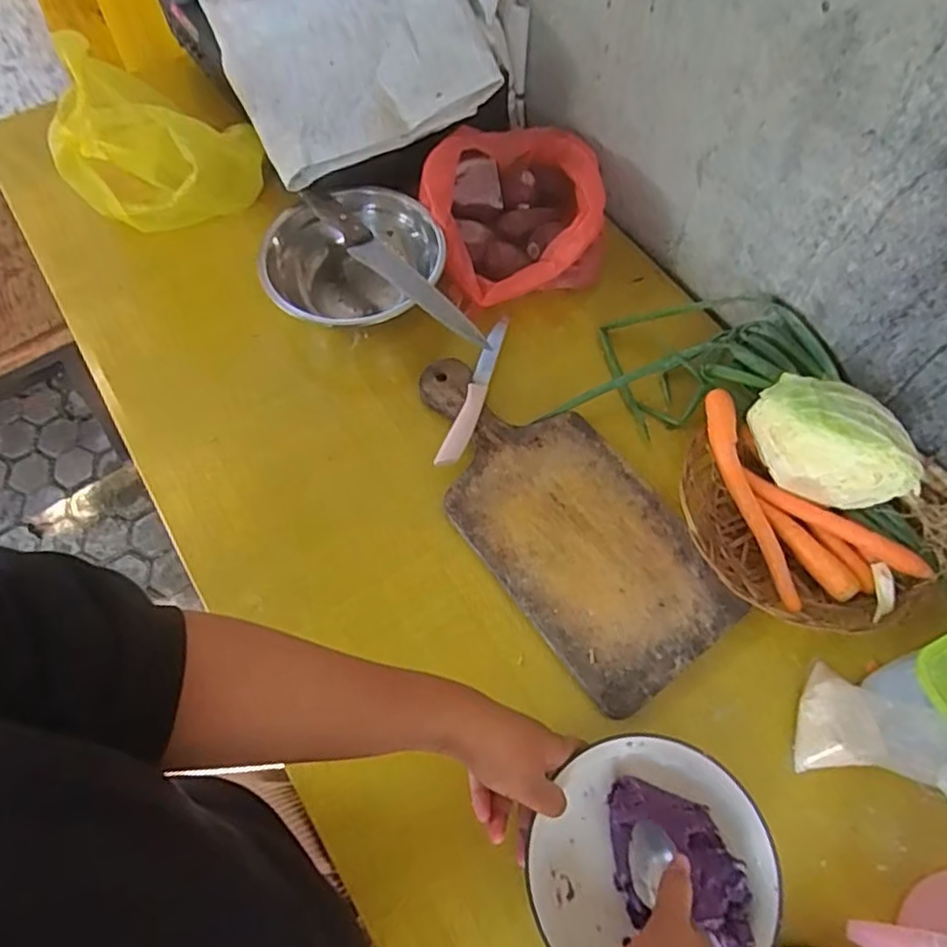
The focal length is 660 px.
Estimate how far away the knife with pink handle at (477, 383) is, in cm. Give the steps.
Edges: (507, 321), (445, 465)
Actual size ≈ 15.6 cm
Size in pixels = √((507 - 445)² + (465 - 321)²) = 157 px
Depth = focal length × actual size / size in pixels = 660 × 15.6 / 157 = 65.6 cm
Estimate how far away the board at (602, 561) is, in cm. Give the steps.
Edges: (435, 361), (681, 670)
Actual size ≈ 37.1 cm
Size in pixels = √((681 - 435)² + (670 - 361)²) = 395 px
Depth = focal length × actual size / size in pixels = 660 × 37.1 / 395 = 62.0 cm
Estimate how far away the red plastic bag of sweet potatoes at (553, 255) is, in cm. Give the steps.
Edges: (419, 198), (605, 198)
Actual size ≈ 20.8 cm
Size in pixels = 605 - 419 = 186 px
Depth = focal length × actual size / size in pixels = 660 × 20.8 / 186 = 73.8 cm
